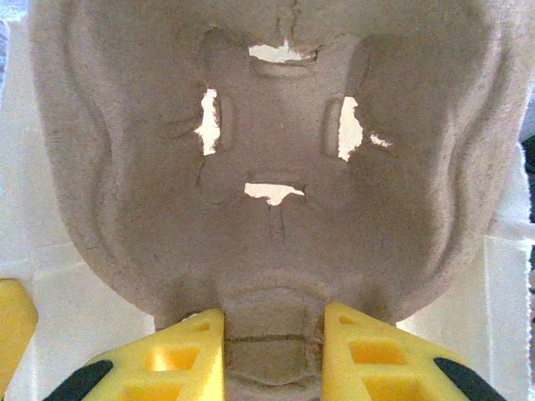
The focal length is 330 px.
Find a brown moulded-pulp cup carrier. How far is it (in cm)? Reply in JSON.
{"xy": [276, 166], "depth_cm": 11.0}
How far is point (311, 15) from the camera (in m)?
0.087
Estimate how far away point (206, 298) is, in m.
0.090
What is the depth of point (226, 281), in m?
0.087
